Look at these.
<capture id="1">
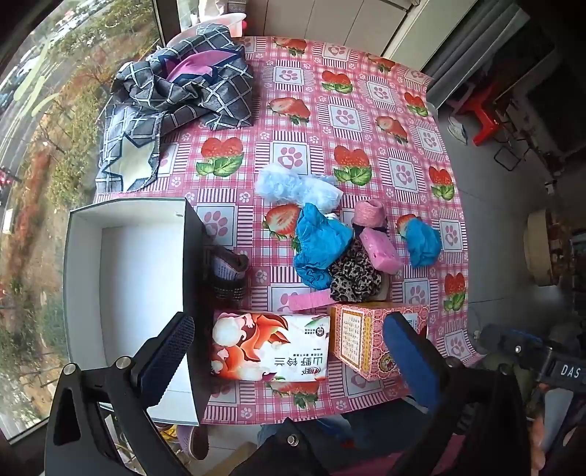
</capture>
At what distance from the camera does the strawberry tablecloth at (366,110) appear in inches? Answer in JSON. {"estimate_in": 16.7}
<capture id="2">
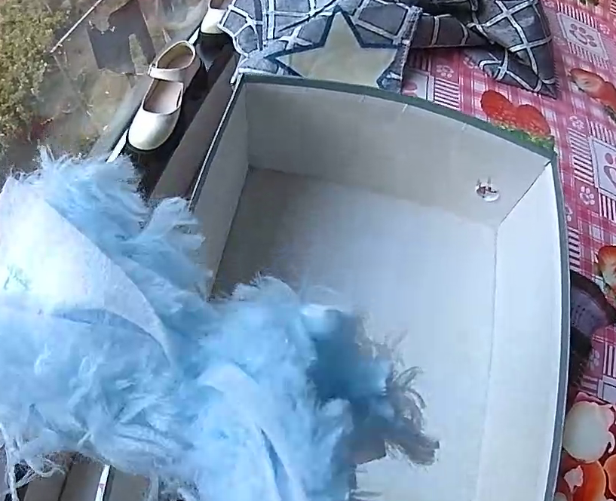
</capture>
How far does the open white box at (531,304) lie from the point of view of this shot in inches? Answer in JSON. {"estimate_in": 10.0}
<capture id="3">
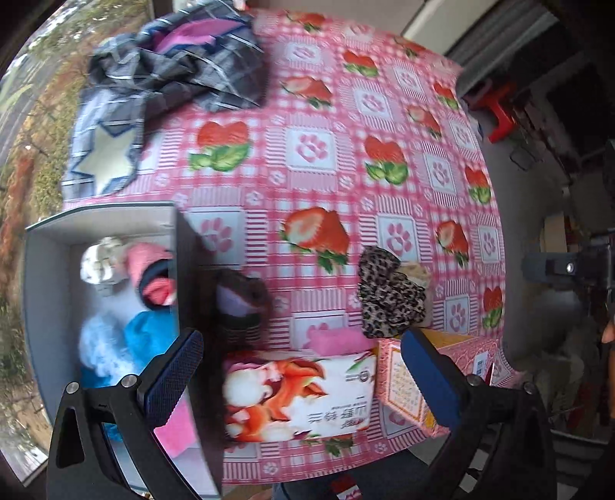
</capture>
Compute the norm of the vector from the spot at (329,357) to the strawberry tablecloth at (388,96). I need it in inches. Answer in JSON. {"estimate_in": 17.8}
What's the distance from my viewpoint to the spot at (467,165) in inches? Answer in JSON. {"estimate_in": 14.7}
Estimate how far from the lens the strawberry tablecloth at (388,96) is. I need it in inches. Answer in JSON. {"estimate_in": 13.7}
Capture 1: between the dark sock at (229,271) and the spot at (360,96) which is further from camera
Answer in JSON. {"estimate": "spot at (360,96)"}
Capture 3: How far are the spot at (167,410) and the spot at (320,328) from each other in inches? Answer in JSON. {"estimate_in": 8.6}
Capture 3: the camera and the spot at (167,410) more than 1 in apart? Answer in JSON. {"estimate": true}
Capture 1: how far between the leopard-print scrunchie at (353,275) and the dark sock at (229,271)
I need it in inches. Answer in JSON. {"estimate_in": 6.4}
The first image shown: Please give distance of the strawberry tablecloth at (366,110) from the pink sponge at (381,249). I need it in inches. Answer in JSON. {"estimate_in": 13.9}
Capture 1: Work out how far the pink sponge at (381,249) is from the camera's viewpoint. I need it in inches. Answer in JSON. {"estimate_in": 11.5}
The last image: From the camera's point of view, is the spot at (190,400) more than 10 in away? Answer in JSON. {"estimate": false}
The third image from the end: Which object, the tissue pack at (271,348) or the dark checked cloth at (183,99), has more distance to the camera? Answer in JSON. {"estimate": "dark checked cloth"}
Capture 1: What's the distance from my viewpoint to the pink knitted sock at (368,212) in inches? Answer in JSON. {"estimate_in": 12.6}
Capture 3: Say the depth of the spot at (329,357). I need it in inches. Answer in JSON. {"estimate_in": 8.5}
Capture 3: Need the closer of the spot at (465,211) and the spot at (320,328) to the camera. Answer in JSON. {"estimate": "spot at (320,328)"}
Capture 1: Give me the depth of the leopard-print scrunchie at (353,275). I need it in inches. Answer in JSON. {"estimate_in": 11.4}
